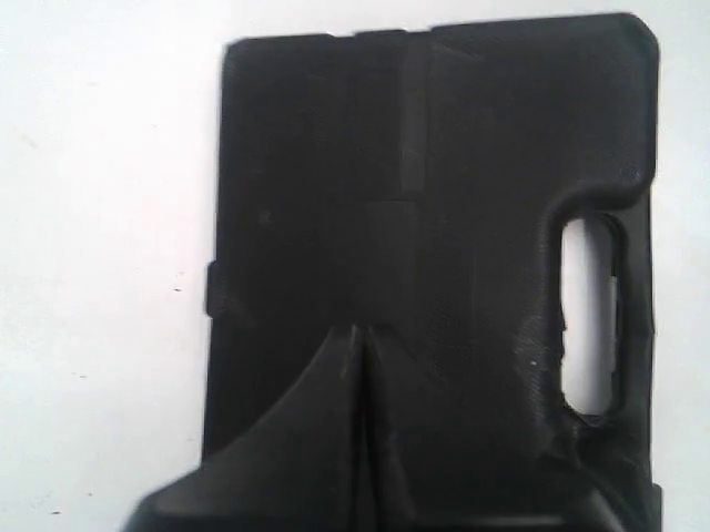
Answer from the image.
How far away does the surface at column 424, row 206 sit from the point where this was shot?
Options: 262 mm | 124 mm
262 mm
Assess if the surface at column 105, row 26 is at a larger distance from the camera than the surface at column 318, row 346.
Options: Yes | No
Yes
Pick the nearer of the surface at column 81, row 236 and the surface at column 506, row 277.
Options: the surface at column 506, row 277 | the surface at column 81, row 236
the surface at column 506, row 277
Estimate the camera's range to the surface at column 61, row 237.
Options: 1717 mm | 3682 mm | 801 mm | 373 mm
373 mm
How far is the surface at column 195, row 376 from me, looking through this camera?
Options: 217 mm | 345 mm | 550 mm
345 mm
